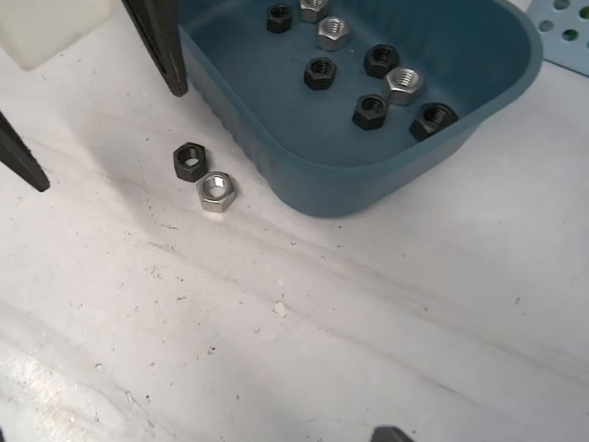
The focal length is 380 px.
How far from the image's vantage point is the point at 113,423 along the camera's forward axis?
19.4 centimetres

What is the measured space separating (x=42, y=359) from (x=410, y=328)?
220 mm

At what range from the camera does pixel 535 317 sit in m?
0.249

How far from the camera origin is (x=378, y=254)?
10.11 inches

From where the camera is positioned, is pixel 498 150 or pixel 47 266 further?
pixel 498 150

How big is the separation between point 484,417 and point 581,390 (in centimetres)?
4.9

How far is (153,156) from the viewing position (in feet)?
0.914

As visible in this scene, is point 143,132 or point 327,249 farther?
point 143,132

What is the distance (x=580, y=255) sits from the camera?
0.268m

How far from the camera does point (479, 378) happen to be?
0.754 ft

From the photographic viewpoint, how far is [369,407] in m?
0.216

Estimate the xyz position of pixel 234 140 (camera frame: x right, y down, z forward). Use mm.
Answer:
(-47, -57, 287)

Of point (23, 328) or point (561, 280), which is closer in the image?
point (23, 328)

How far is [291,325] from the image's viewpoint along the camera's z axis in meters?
0.231

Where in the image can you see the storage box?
[335, 178]

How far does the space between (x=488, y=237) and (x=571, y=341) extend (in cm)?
6.2

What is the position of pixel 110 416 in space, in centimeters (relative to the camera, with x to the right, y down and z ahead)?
(-10.3, 10.5, 19.5)

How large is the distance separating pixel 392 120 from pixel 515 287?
0.410 ft
